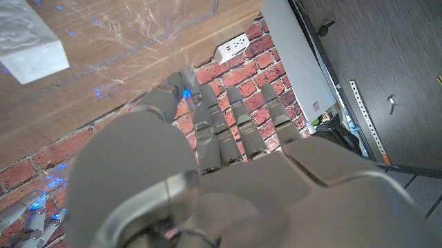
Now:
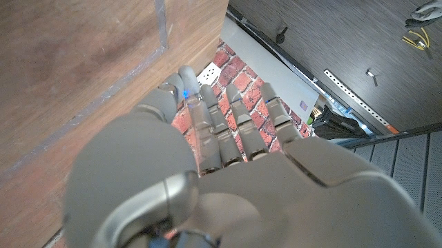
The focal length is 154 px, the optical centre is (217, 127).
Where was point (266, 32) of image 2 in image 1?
[312, 19]
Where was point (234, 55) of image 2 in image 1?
[267, 33]
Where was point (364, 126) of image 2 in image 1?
[363, 147]
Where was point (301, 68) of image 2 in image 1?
[330, 69]
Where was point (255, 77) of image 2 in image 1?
[278, 60]
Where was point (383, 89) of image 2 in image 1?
[396, 120]
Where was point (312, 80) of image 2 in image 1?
[336, 85]
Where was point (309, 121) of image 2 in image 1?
[315, 122]
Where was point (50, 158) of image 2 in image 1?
[125, 62]
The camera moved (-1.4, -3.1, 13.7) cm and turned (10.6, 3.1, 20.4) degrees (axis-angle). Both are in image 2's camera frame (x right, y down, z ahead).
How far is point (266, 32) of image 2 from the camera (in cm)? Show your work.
Same point in image 1: (312, 19)
Lens distortion: small, but non-square pixels can throw off triangulation
Depth by eye: about 158.5 cm
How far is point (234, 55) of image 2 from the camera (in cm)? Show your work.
Same point in image 1: (267, 33)
Lens distortion: small, but non-square pixels can throw off triangulation
Depth by eye: about 70.1 cm
